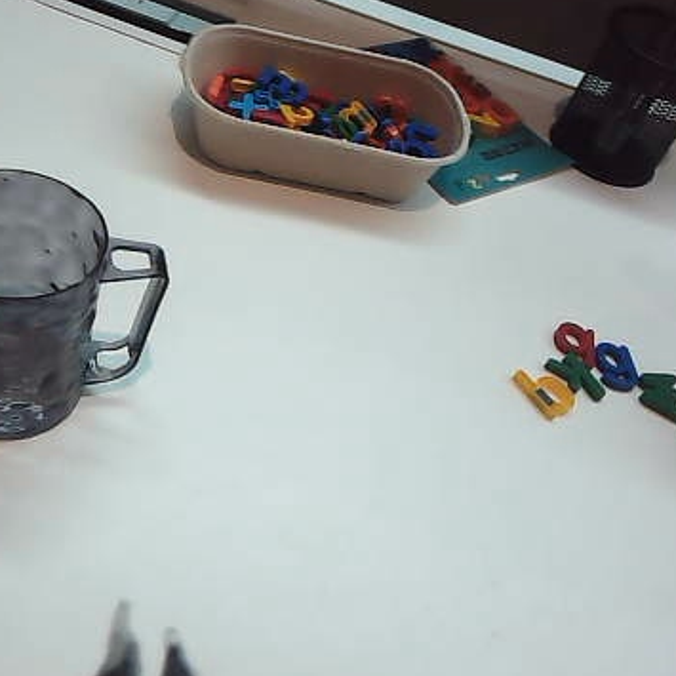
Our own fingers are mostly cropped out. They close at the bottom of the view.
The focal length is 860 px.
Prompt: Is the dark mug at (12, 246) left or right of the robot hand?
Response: Looks like left.

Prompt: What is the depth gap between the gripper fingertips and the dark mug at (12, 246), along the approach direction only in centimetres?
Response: Still 29.4 cm.

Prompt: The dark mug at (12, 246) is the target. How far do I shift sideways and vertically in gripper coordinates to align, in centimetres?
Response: Move the gripper 9.7 cm left and 9.9 cm down.

